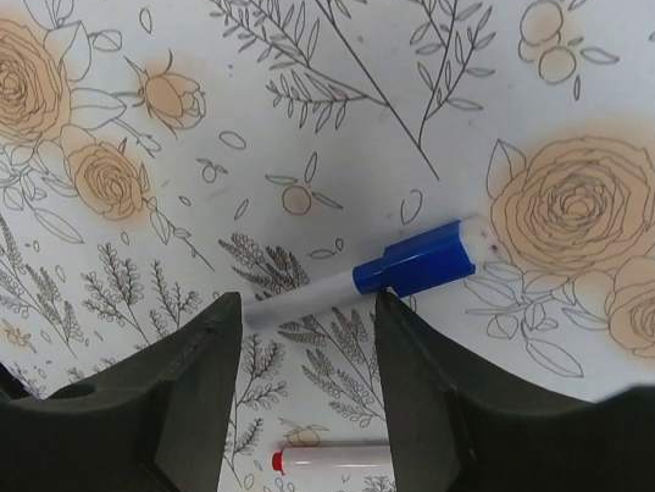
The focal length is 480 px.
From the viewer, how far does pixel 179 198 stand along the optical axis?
151mm

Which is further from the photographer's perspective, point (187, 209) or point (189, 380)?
point (187, 209)

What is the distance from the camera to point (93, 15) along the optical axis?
13.1cm

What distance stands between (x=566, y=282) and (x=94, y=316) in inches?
6.54

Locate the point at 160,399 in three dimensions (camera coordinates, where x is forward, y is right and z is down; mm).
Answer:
(72, -25, 23)

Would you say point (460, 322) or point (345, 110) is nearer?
point (345, 110)

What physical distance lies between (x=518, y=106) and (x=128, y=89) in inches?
4.27

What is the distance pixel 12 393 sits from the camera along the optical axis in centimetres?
22.1

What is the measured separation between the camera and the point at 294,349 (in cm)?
16.9

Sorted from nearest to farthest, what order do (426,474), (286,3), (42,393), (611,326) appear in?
(426,474) < (286,3) < (611,326) < (42,393)

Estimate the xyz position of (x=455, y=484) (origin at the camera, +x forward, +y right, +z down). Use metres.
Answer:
(0.068, 0.018, 0.033)

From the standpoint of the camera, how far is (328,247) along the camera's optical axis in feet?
0.485

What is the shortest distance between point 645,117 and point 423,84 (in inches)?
2.06

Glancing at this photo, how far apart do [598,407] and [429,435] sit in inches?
1.80

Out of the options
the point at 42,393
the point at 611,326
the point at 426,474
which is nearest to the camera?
the point at 426,474

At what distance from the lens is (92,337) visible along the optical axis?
19.0 centimetres

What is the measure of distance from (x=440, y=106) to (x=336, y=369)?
3.73 inches

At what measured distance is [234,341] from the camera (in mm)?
135

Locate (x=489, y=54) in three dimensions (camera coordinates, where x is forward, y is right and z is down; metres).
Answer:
(0.115, 0.039, -0.046)

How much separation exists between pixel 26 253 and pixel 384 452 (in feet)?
0.510

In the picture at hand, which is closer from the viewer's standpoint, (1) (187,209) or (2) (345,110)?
(2) (345,110)

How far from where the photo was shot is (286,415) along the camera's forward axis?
0.185 metres

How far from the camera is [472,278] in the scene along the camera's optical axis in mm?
142
